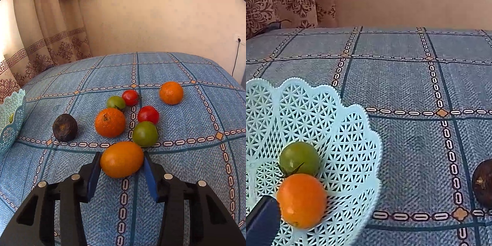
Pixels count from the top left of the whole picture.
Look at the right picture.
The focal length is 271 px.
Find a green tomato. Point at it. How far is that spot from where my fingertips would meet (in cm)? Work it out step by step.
Where the fingertips would meet: pixel (385, 193), depth: about 13.1 cm
Green tomato: pixel (299, 159), depth: about 20.3 cm
Forward = object depth - fingertip depth = 20.3 - 13.1 = 7.2 cm
Right of the fingertips: about -6.7 cm
Down from the fingertips: about -0.6 cm
Distance = sqrt(forward^2 + right^2 + down^2) = sqrt(7.2^2 + (-6.7)^2 + (-0.6)^2) = 9.9 cm
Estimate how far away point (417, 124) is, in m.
0.283
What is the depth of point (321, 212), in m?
0.180
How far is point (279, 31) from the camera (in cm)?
51.8
